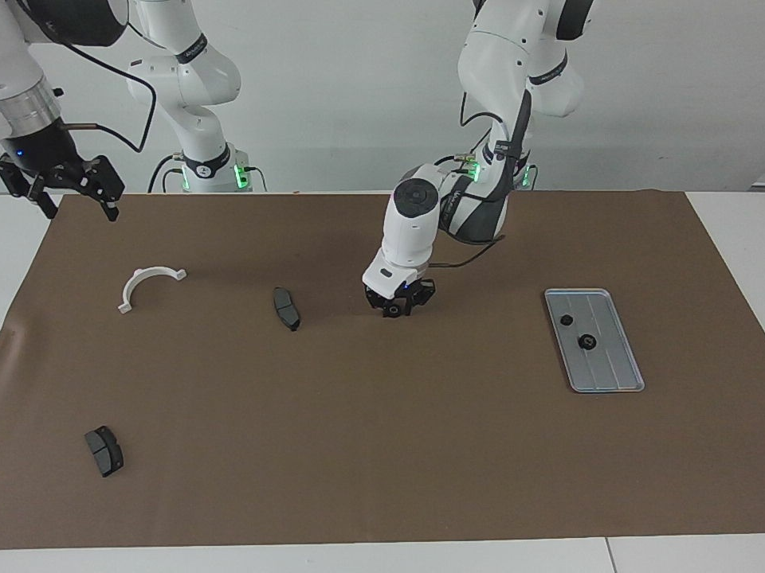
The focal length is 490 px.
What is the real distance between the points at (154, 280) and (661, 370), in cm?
106.9
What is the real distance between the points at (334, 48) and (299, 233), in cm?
77.3
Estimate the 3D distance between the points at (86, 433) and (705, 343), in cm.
121.7
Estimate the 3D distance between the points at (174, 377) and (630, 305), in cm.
95.9
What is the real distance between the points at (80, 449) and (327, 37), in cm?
133.9
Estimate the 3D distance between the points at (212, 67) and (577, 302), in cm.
94.8
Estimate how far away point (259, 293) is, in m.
1.057
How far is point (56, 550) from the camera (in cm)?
76.7
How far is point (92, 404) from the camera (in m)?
0.904
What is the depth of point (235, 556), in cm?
76.9
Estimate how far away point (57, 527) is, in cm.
78.3
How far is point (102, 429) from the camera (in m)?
0.878
